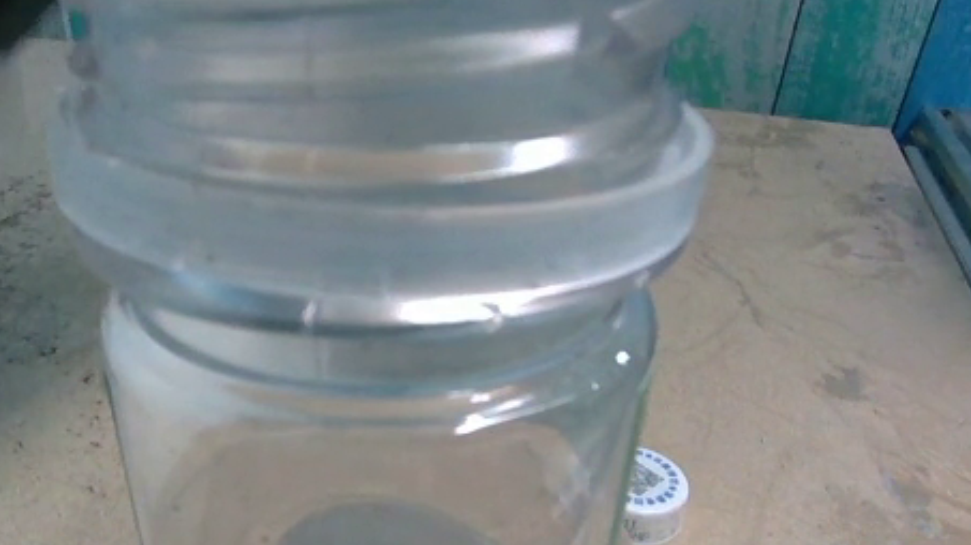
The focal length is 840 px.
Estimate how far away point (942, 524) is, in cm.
23.4
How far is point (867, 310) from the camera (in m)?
0.336
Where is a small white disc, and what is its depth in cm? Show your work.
Location: (654, 494)
Opposite edges: (629, 495), (684, 507)
Apparent size = √((684 − 629)² + (507 − 495)²) = 56 px
Physical size ≈ 1.4 cm
Depth = focal length × physical size ÷ apparent size = 840 × 1.4 ÷ 56 = 21.0 cm
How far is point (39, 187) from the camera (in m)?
0.436
